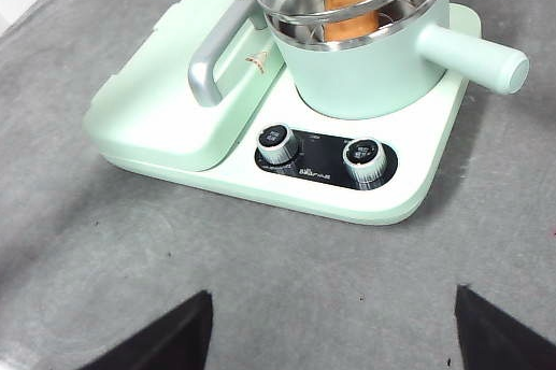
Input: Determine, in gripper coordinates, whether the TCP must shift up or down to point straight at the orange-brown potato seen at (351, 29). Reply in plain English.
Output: To aim directly at the orange-brown potato seen at (351, 29), the end effector must shift, in its own frame, up.
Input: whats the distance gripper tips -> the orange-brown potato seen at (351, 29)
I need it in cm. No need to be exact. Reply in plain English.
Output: About 29 centimeters from the orange-brown potato seen at (351, 29).
